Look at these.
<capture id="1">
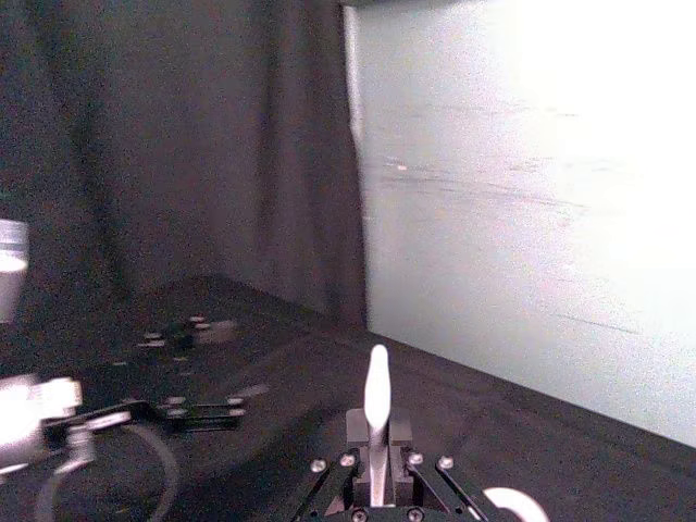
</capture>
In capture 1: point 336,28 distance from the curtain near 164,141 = 379 mm
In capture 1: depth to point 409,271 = 925 mm
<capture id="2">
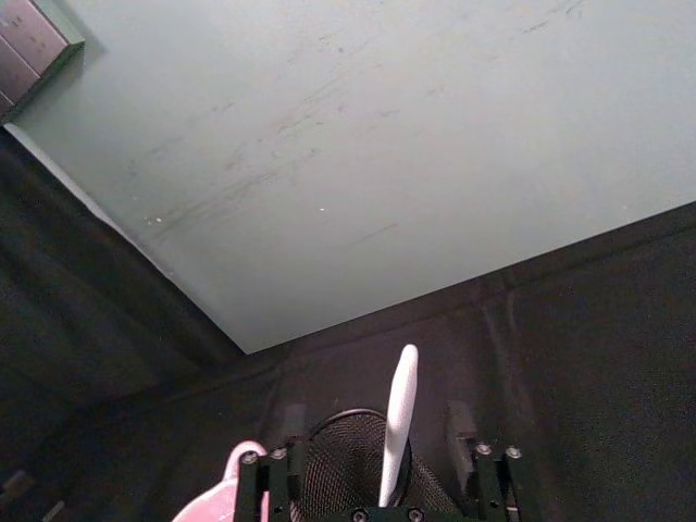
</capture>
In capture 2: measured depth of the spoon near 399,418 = 179 mm
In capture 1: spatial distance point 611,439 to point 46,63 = 828 mm
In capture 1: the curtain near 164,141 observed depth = 735 mm
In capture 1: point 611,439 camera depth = 399 mm
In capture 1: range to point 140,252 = 771 mm
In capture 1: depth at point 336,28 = 797 mm
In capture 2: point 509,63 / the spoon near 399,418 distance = 605 mm
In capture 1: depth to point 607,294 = 688 mm
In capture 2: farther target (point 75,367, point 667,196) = Point 75,367
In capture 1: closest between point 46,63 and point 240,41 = Point 46,63
